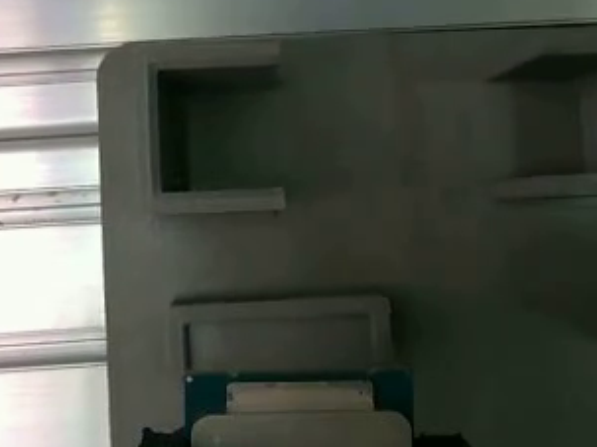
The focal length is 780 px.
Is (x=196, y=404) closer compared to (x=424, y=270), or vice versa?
(x=196, y=404)

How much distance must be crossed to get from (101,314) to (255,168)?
0.059 meters

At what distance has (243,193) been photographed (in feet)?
0.582

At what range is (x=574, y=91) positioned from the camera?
8.71 inches

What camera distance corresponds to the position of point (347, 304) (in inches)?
8.14

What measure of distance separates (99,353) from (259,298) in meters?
0.048

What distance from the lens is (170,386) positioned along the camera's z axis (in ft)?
0.703

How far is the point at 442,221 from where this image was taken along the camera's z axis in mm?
220

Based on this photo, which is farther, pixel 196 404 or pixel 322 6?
pixel 322 6

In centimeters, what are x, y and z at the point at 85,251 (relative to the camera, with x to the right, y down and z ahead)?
(-6.0, 0.8, 21.7)

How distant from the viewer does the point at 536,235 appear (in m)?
0.222

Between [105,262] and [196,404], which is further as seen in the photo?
[105,262]

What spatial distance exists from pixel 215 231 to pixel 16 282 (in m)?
0.058

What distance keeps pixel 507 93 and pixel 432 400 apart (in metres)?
0.088

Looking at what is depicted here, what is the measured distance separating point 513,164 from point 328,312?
6.7 cm

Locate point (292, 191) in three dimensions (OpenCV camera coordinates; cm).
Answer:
(-0.2, -0.9, 21.6)

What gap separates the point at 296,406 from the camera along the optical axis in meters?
0.149

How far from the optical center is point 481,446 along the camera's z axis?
0.224m

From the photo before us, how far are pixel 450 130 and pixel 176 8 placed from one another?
0.277ft

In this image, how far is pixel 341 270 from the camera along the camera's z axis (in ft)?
0.714

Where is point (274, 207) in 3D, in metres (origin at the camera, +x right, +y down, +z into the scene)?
(-0.006, -0.004, 0.179)
